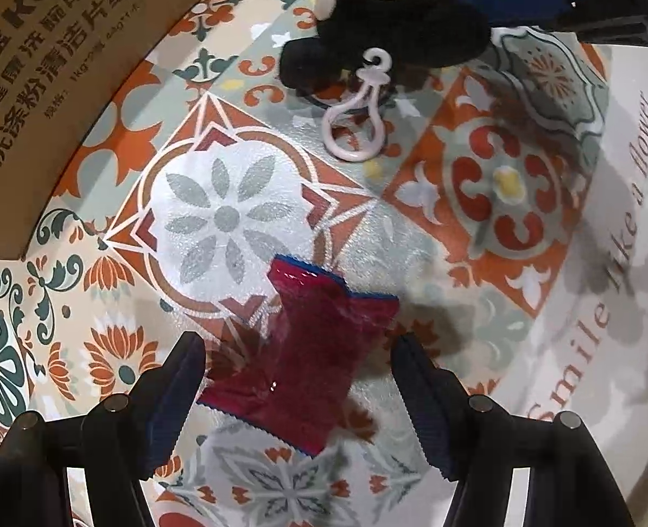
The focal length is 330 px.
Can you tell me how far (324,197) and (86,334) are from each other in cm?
13.8

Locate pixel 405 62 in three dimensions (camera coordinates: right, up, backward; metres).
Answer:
(0.032, 0.074, -0.106)

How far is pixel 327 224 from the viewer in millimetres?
141

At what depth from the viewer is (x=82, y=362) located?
13.6 centimetres

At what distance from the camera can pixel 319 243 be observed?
0.14 meters

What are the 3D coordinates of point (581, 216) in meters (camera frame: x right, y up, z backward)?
(0.145, 0.024, -0.144)

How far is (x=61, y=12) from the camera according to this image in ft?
0.24

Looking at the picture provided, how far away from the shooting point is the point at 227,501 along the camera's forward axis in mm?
135

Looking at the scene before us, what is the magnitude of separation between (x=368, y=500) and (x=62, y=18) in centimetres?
26.2

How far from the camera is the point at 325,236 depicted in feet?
0.46

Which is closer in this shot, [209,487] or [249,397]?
[249,397]

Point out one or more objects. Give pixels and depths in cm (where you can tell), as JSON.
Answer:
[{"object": "red mesh pouch", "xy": [302, 361]}, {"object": "white plastic clip", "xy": [356, 115]}, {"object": "patterned tablecloth", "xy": [225, 208], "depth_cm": 14.1}, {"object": "brown cardboard box", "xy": [30, 62]}]

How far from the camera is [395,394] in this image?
13.9 cm

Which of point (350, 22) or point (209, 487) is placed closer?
point (350, 22)

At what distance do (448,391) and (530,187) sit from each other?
0.12m

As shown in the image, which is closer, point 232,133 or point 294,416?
point 294,416

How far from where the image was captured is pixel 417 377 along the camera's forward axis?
3.78 inches
